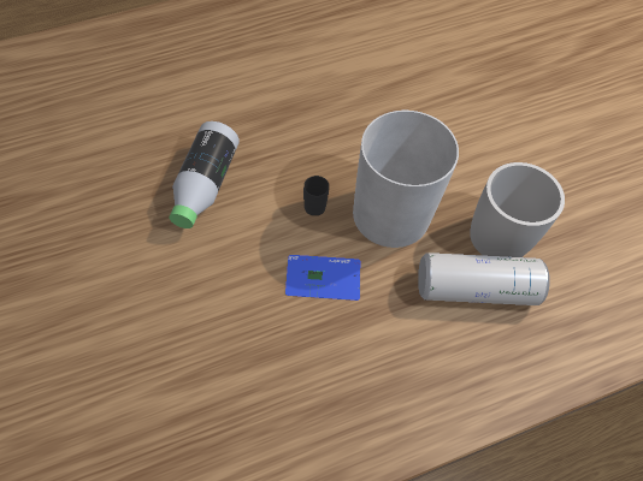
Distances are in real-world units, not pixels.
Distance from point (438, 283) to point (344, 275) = 11.1 centimeters
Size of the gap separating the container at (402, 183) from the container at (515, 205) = 4.1 centimeters
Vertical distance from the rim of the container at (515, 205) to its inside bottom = 9.0 centimeters
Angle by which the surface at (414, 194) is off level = 89 deg
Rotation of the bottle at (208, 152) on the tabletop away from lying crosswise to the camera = 75 deg
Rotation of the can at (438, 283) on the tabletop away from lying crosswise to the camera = 2 deg
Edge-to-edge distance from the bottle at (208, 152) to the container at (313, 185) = 10.2 centimeters
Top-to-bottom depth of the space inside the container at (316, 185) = 4.4 centimeters
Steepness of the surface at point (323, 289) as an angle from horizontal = 0 deg
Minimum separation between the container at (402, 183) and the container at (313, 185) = 3.1 centimeters
